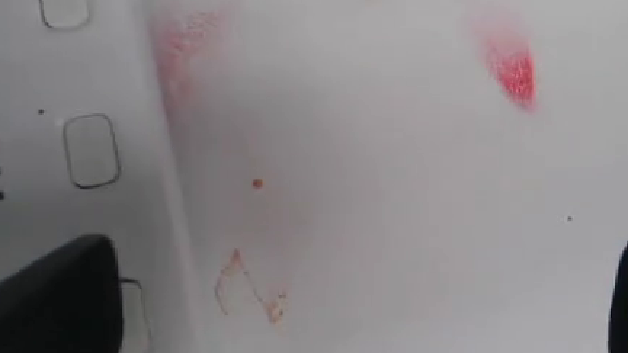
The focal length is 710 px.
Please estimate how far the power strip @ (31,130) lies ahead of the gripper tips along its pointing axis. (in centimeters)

6.8

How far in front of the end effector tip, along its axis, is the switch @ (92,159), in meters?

0.066

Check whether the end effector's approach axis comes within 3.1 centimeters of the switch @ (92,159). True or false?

False.

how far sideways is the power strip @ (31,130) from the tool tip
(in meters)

left 0.082

